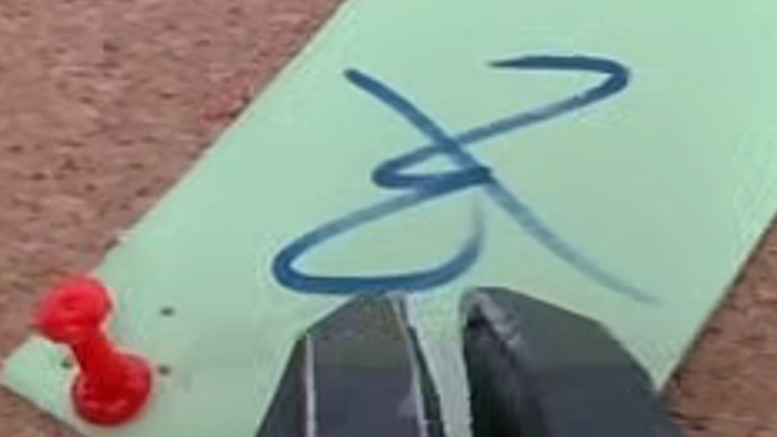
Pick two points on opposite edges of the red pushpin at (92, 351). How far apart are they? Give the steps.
True size ≈ 1.4 cm
Endpoints: (53, 285), (133, 420)
Size in pixels = sqrt((133 - 53)^2 + (420 - 285)^2) = 157 px
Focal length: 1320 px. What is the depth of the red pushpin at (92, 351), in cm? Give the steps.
Depth = focal length * true size / size in pixels = 1320 * 1.4 / 157 = 11.8 cm
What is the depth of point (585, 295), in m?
0.118
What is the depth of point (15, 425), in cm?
12.0
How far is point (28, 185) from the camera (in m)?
0.139
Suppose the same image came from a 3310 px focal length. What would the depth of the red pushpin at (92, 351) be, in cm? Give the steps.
Depth = focal length * true size / size in pixels = 3310 * 1.4 / 157 = 29.5 cm
